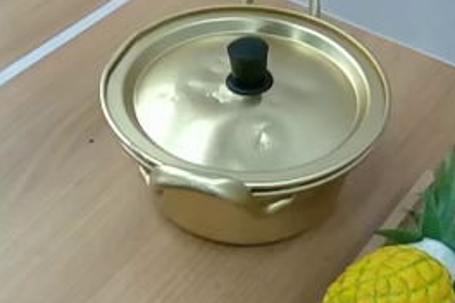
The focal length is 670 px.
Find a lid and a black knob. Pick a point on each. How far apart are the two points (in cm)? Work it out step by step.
Lid: pixel (259, 95), depth: about 38.5 cm
Black knob: pixel (249, 52), depth: about 37.3 cm
Difference across the image: about 2.2 cm
Depth difference = 38.5 - 37.3 = 1.2 cm
Distance = sqrt(difference across the image^2 + depth difference^2) = sqrt(2.2^2 + 1.2^2) = 2.5 cm
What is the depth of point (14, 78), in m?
0.517
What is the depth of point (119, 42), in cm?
54.9
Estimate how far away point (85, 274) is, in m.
0.398
